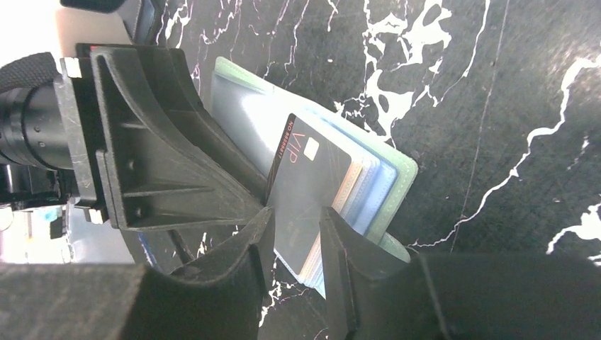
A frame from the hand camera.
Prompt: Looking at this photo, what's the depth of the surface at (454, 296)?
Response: The estimated depth of the surface at (454, 296) from the camera is 3.1 centimeters.

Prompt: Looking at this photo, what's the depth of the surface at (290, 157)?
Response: The estimated depth of the surface at (290, 157) from the camera is 18.5 centimeters.

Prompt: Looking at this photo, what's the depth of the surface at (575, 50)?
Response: The estimated depth of the surface at (575, 50) from the camera is 10.3 centimeters.

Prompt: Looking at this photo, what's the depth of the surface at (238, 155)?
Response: The estimated depth of the surface at (238, 155) from the camera is 20.9 centimeters.

